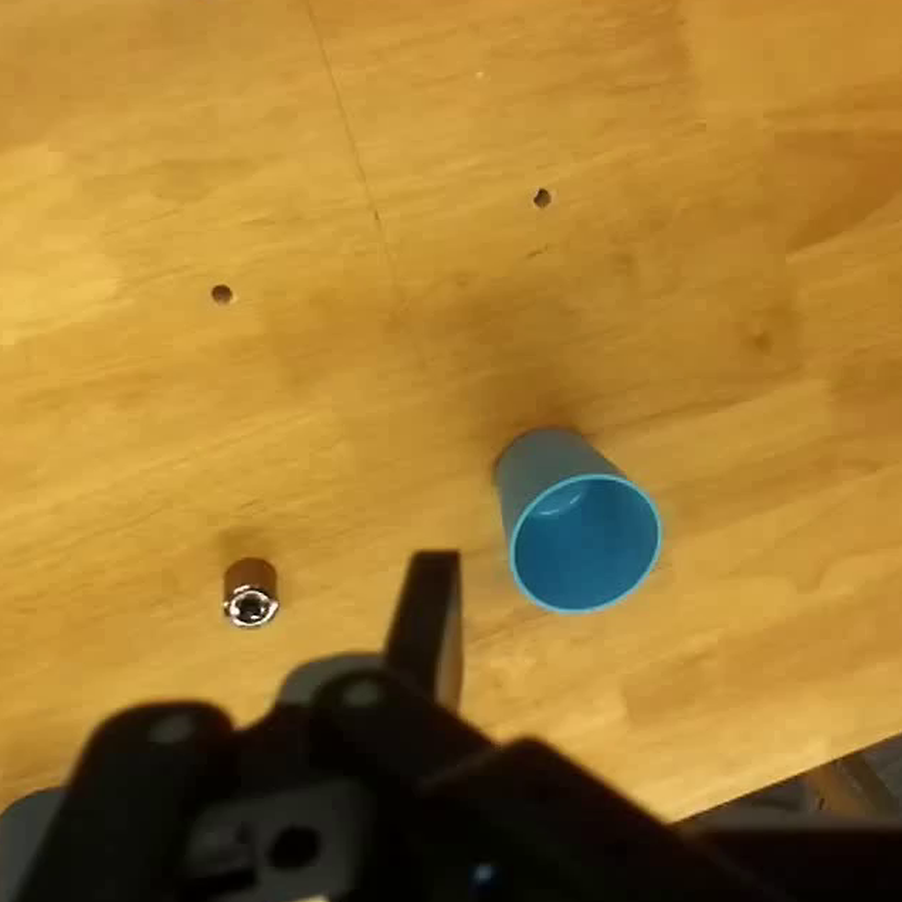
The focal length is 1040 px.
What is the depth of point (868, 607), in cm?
68.3
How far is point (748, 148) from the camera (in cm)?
52.7
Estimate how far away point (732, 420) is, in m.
0.594
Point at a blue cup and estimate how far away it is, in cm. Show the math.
Pixel: (580, 521)
Opposite edges: (566, 431), (595, 610)
Size in pixels = √((595 - 566)² + (610 - 431)²) = 181 px
Real size ≈ 9.5 cm
Distance from the camera = focal length × real size / size in pixels = 1040 × 9.5 / 181 = 54.6 cm
